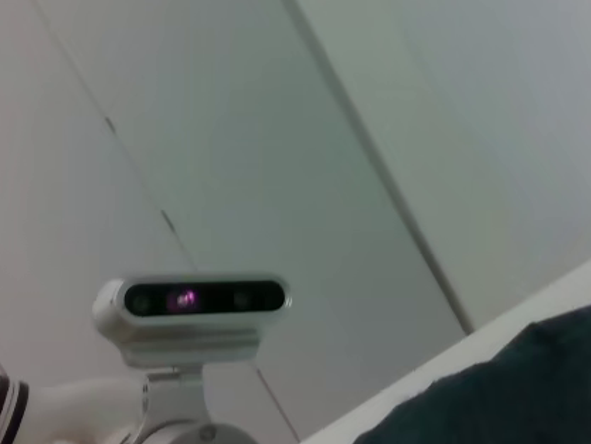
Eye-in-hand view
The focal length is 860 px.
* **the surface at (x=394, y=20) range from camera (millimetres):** 1026
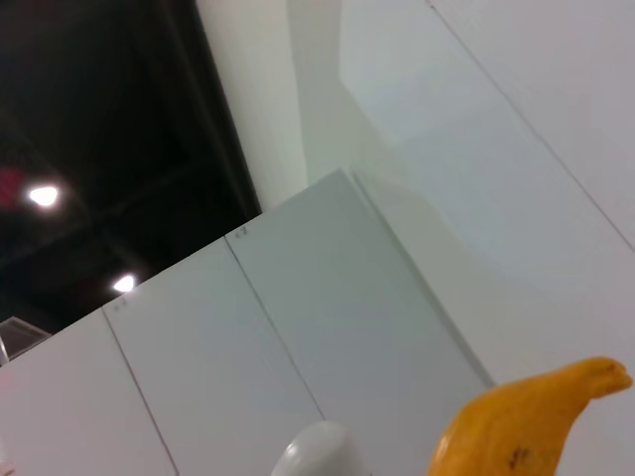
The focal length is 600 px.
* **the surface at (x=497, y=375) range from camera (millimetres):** 1175
